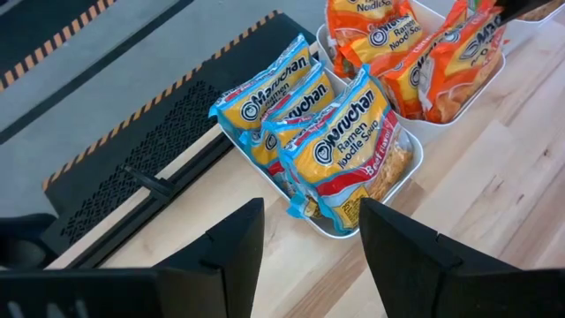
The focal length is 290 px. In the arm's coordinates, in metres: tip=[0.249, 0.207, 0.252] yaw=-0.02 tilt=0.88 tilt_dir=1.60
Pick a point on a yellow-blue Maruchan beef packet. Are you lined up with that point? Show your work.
Yellow-blue Maruchan beef packet: pixel (240, 107)
Where the gripper would land if lowered straight down: (309, 288)
Offset right in the image ≈ -0.065 m
Offset up in the image ≈ 0.161 m
Image right, in the arm's axes = (cos(yaw), sin(yaw)) = (cos(-0.02), sin(-0.02)) = (1.000, -0.020)
Image up, in the arm's axes = (-sin(yaw), cos(yaw)) = (0.020, 1.000)
Move = offset right × image right + offset up × image up = -0.065 × (1.000, -0.020) + 0.161 × (0.020, 1.000) = (-0.062, 0.162) m
Target = tip + move = (0.249, 0.207) + (-0.062, 0.162) = (0.187, 0.369) m
Distance to move = √((-0.062)² + 0.162²) = 0.173 m
Lined up (within 0.02 m)? 0.173 ≥ 0.02, so no
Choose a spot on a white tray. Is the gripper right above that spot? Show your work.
White tray: pixel (322, 224)
Where the gripper would land if lowered straight down: (309, 288)
Offset right in the image ≈ 0.015 m
Offset up in the image ≈ 0.051 m
Image right, in the arm's axes = (cos(yaw), sin(yaw)) = (cos(-0.02), sin(-0.02)) = (1.000, -0.020)
Image up, in the arm's axes = (-sin(yaw), cos(yaw)) = (0.020, 1.000)
Move = offset right × image right + offset up × image up = 0.015 × (1.000, -0.020) + 0.051 × (0.020, 1.000) = (0.016, 0.051) m
Target = tip + move = (0.249, 0.207) + (0.016, 0.051) = (0.265, 0.258) m
Distance to move = √(0.016² + 0.051²) = 0.053 m
Lined up (within 0.02 m)? 0.053 ≥ 0.02, so no
